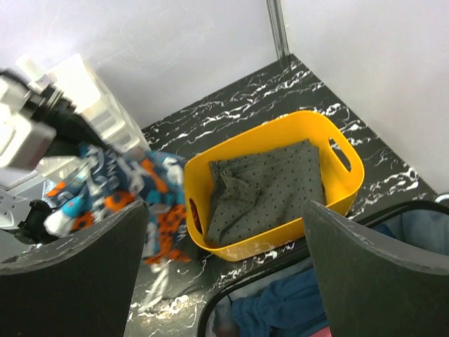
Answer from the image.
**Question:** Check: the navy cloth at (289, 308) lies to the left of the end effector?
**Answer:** no

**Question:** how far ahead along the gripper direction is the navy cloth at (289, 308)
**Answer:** The navy cloth at (289, 308) is 10 millimeters ahead.

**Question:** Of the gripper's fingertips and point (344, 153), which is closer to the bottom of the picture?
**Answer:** The gripper's fingertips are nearer the bottom of the picture than point (344, 153).

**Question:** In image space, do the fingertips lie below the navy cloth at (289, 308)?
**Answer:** No.

